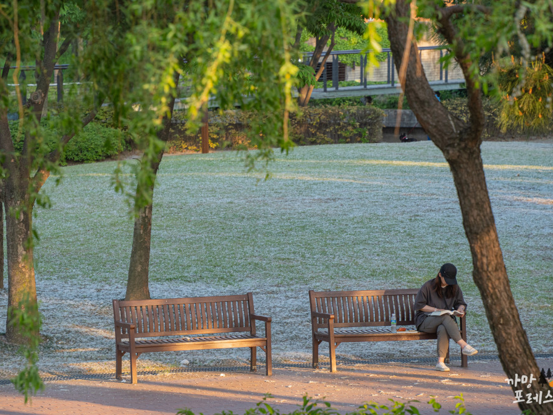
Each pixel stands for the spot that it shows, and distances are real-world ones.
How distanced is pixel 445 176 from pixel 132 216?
37.5 meters

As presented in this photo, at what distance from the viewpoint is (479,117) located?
29.5ft

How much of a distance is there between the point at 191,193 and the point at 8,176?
23471 millimetres

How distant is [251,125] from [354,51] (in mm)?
55420

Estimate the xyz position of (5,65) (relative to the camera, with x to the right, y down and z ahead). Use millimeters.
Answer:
(-3915, -2042, 21433)

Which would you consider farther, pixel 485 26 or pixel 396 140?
pixel 396 140

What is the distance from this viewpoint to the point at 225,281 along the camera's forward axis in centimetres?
2576

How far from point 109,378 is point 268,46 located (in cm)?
903

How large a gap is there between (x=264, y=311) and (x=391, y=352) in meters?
4.42

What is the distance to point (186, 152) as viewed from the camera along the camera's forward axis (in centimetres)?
5517

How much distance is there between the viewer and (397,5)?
9.45 meters

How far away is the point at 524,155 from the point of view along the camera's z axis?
5054 cm

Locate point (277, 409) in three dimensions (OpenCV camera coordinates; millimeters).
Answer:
(11, 1787, 13188)

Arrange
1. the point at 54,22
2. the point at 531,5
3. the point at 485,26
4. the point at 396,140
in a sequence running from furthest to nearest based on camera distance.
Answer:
the point at 396,140 → the point at 54,22 → the point at 485,26 → the point at 531,5

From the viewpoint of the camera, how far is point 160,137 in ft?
67.5

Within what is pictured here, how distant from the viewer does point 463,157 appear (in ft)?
30.2

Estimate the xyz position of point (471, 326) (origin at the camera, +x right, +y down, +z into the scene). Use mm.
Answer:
(2635, 1610, 20077)

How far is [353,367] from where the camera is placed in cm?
1644

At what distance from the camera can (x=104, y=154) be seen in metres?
53.4

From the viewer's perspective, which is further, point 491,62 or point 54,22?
point 54,22

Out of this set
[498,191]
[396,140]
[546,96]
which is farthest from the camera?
[396,140]

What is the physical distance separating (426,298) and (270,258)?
12.3 m

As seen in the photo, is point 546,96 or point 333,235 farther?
point 333,235
